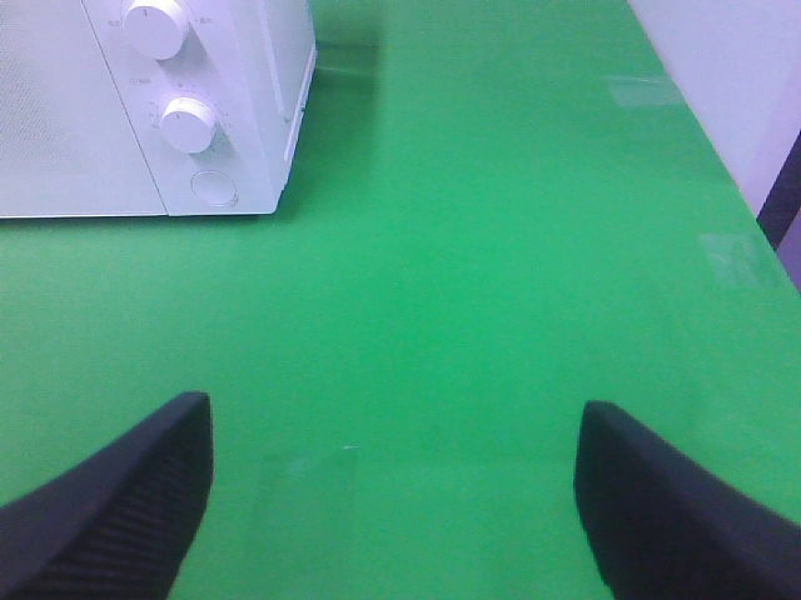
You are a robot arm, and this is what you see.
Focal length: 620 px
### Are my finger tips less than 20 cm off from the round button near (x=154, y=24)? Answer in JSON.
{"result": false}

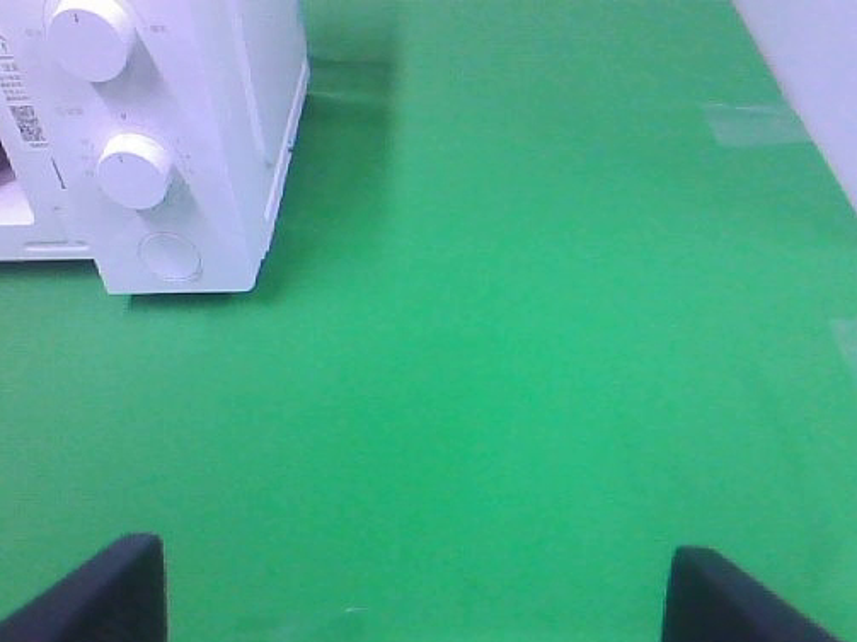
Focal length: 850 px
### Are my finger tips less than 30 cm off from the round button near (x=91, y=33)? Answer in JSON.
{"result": false}

